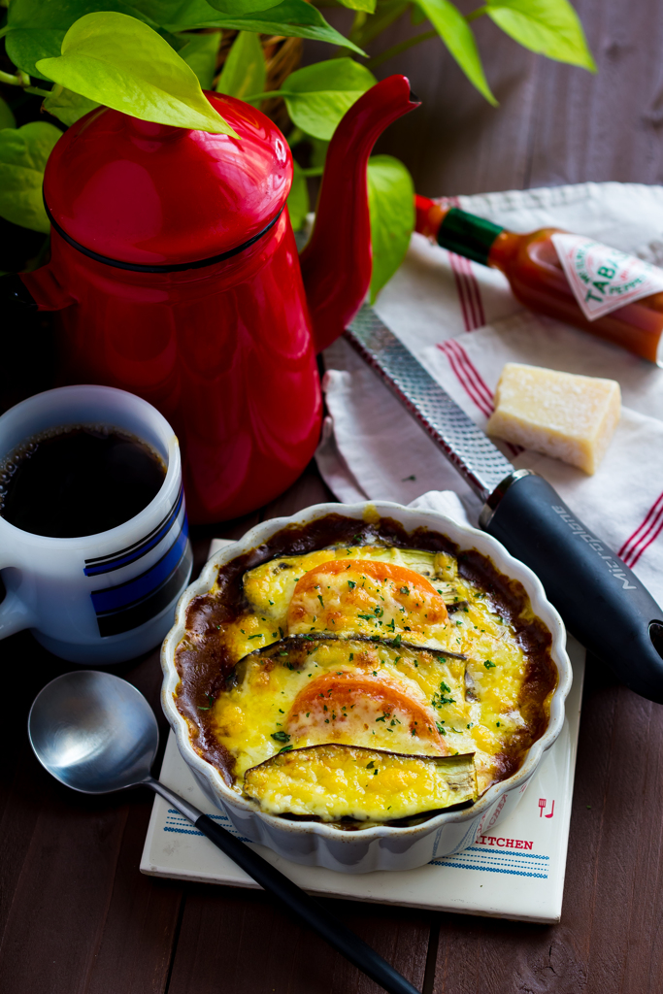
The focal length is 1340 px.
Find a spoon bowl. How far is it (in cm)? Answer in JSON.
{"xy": [93, 732], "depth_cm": 61.1}
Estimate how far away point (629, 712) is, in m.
0.627
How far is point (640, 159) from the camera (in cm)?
84.7
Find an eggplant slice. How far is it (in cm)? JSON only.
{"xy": [359, 782], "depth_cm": 53.3}
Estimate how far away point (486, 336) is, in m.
0.770
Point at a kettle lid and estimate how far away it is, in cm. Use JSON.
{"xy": [167, 186], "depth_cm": 55.4}
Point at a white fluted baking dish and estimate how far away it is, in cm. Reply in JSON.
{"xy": [370, 838], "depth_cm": 51.9}
